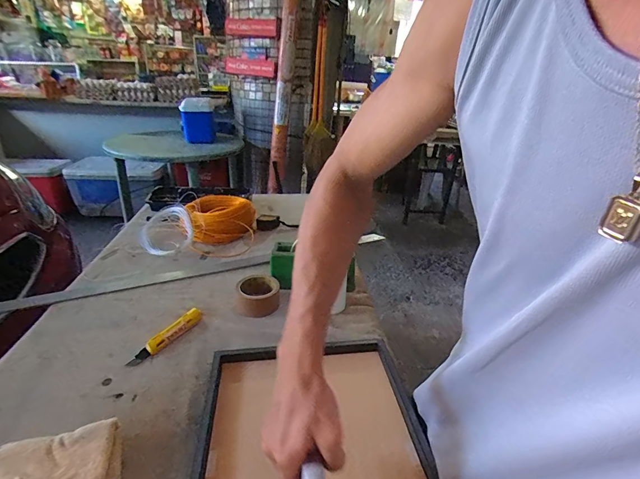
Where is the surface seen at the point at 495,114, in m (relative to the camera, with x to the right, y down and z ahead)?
(0.100, -0.071, 0.199)

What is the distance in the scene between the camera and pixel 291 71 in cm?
228.2

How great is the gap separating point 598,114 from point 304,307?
28.0 centimetres

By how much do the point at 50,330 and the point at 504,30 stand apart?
2.907 feet

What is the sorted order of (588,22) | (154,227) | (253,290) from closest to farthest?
(588,22) < (253,290) < (154,227)

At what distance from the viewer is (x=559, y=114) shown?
0.163 meters

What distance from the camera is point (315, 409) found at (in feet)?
1.052

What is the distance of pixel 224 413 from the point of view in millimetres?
532

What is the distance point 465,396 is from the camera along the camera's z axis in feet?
1.023

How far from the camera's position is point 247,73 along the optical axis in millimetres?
2477

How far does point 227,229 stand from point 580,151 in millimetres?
997

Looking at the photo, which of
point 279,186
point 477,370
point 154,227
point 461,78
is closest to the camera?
point 461,78

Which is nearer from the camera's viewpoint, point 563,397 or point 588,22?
point 588,22

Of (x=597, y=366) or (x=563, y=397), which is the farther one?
(x=563, y=397)

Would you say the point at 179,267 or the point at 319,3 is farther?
the point at 319,3

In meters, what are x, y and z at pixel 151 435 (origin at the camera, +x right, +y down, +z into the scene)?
(-0.247, 0.287, 0.509)

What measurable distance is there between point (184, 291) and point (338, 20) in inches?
96.25

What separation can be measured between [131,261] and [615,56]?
1.034 m

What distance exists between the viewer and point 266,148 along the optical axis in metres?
2.767

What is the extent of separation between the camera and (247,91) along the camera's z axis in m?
2.597

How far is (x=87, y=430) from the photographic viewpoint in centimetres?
47.6

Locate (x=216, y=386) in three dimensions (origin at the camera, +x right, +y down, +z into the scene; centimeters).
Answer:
(-17.1, 24.5, 57.6)

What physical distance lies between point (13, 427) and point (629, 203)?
0.734 meters
